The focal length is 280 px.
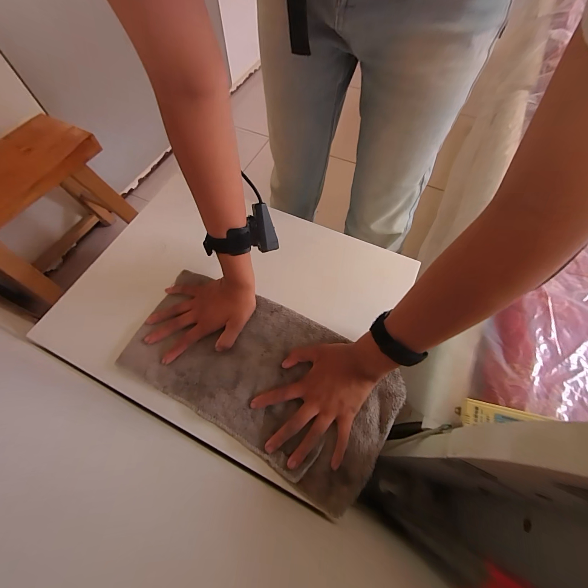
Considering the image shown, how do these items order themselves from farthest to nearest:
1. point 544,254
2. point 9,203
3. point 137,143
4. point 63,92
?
point 137,143 → point 63,92 → point 9,203 → point 544,254

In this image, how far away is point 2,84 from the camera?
3.641 ft

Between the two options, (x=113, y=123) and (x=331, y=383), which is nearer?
(x=331, y=383)

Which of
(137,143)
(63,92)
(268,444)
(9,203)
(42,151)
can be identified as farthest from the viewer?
(137,143)

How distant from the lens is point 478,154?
971 mm

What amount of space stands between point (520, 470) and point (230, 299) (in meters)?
0.366

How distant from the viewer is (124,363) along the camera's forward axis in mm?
412

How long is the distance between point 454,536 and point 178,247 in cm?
61.9

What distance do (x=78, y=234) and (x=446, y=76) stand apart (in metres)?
1.204

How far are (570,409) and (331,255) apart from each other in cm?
40.7

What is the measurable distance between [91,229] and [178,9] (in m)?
1.096

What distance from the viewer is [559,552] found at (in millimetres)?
319

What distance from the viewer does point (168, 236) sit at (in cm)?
55.9

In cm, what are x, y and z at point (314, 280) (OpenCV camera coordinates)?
(3.8, -2.4, 52.9)

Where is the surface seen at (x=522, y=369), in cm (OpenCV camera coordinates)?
(33.3, 11.0, 40.9)

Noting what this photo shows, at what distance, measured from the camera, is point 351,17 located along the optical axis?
1.186 feet

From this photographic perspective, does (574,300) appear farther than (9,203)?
No

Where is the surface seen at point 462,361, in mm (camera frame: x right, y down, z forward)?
(273, 109, 455)

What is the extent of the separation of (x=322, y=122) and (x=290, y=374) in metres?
0.435

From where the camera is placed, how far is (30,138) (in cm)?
70.7

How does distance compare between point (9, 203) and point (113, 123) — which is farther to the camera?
point (113, 123)

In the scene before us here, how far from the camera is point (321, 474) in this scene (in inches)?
13.50

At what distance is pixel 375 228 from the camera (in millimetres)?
564
